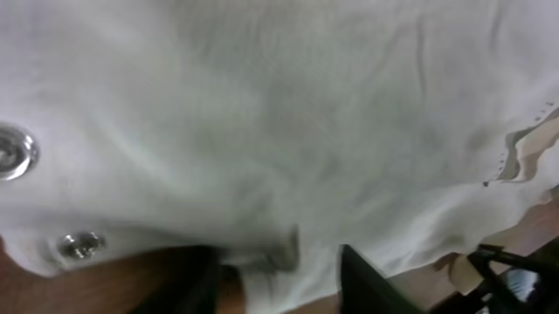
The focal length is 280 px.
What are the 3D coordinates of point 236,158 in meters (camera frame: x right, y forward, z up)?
(-0.012, 0.077, 0.000)

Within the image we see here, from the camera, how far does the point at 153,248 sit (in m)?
0.082

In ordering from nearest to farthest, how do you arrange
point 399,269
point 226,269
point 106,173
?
point 106,173 < point 226,269 < point 399,269

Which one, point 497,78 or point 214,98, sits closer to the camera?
point 214,98

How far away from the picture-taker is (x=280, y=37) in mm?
65

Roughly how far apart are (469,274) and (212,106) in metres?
0.279

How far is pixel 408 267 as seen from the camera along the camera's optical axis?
0.184 m

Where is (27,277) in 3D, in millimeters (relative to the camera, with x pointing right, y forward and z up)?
(-63, 70, -30)

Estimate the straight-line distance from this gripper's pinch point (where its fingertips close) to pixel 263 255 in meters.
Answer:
0.014

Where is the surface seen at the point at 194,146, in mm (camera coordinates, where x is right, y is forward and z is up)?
(-21, 70, 3)

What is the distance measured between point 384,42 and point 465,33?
0.034 m

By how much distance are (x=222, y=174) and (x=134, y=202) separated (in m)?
0.022

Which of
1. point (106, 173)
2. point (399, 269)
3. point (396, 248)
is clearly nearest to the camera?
point (106, 173)

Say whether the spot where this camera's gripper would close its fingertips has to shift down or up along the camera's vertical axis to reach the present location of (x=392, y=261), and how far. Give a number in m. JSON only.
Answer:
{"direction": "down", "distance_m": 0.027}

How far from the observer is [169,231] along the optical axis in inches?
3.12

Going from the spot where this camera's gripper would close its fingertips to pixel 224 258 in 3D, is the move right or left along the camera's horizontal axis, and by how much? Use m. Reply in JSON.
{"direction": "left", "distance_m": 0.019}

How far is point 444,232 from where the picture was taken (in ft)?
0.600

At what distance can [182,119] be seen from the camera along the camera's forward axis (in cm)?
6.5

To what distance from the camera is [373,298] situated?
0.200 ft

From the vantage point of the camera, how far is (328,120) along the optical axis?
0.084 m

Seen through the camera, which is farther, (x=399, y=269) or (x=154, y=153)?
(x=399, y=269)

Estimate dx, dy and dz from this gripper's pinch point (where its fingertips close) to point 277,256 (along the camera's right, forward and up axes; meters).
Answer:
(0.000, 0.016, -0.005)

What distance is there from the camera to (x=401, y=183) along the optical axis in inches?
4.78

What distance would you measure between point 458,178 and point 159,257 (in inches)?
5.58

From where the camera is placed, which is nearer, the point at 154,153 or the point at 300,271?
the point at 154,153

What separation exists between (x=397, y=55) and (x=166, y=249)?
0.295 feet
